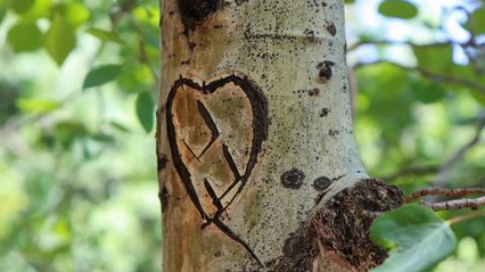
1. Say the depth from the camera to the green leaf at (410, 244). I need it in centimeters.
85.6 cm
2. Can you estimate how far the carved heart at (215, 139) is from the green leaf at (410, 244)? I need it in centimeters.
18.1 cm
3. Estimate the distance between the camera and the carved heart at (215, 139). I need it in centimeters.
97.9 cm
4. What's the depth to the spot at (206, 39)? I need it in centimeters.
100.1 cm
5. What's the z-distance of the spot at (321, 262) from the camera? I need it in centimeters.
94.5 cm
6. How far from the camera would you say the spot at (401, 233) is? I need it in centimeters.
86.6 cm
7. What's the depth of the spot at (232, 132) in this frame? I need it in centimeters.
97.8 cm
